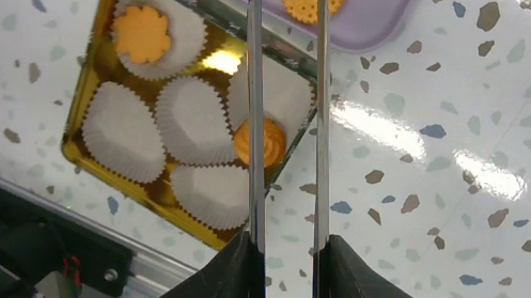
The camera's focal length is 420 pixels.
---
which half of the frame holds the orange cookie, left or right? left
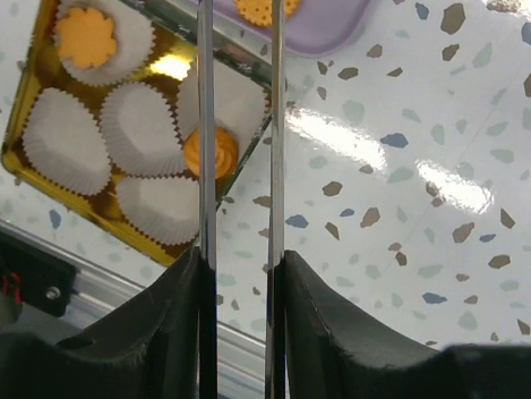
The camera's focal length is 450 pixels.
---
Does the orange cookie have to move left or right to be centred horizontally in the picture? right
